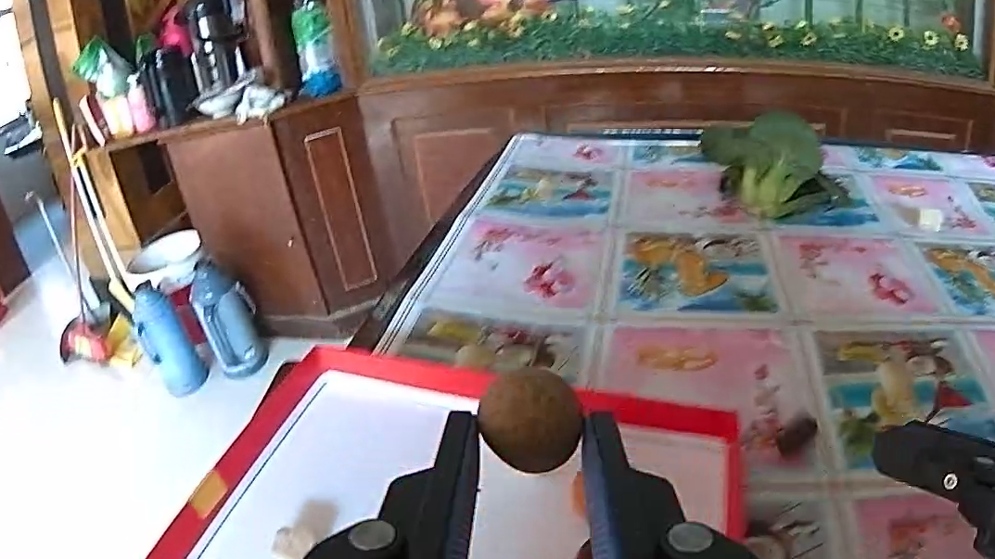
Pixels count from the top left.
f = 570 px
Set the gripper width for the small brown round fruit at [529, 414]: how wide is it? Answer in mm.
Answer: 23 mm.
